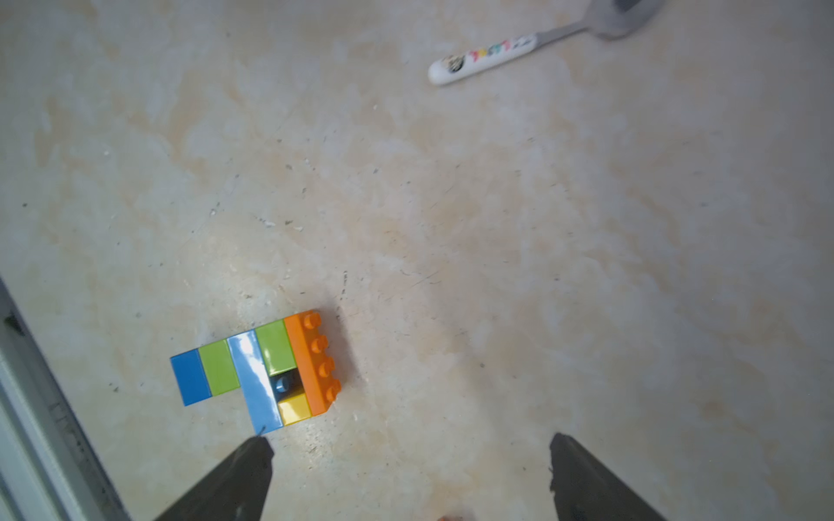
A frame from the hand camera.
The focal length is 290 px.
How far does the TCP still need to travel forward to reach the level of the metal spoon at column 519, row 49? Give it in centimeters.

About 19.9 cm.

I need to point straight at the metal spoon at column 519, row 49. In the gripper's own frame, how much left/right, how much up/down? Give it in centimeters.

Right 7.7 cm, up 13.1 cm.

